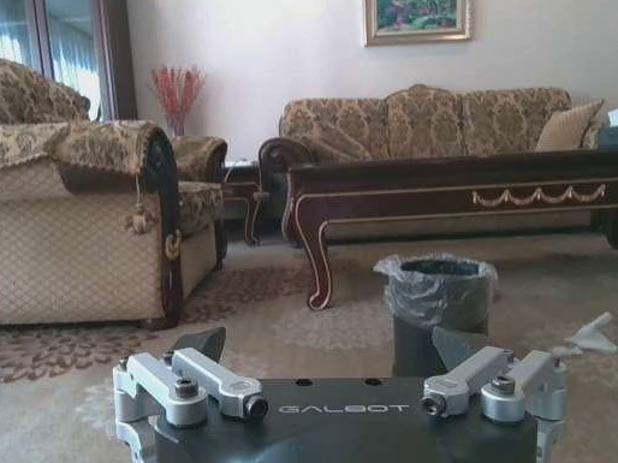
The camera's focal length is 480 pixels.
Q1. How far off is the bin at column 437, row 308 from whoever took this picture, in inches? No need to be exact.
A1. 40in

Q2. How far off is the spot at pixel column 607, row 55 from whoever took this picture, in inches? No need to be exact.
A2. 140in

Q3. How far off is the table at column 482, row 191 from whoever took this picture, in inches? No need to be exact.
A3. 63in

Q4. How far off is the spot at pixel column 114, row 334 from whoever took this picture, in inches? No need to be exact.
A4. 60in

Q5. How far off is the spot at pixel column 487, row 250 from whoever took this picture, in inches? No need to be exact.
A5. 96in

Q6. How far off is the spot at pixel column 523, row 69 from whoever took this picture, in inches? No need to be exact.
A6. 141in

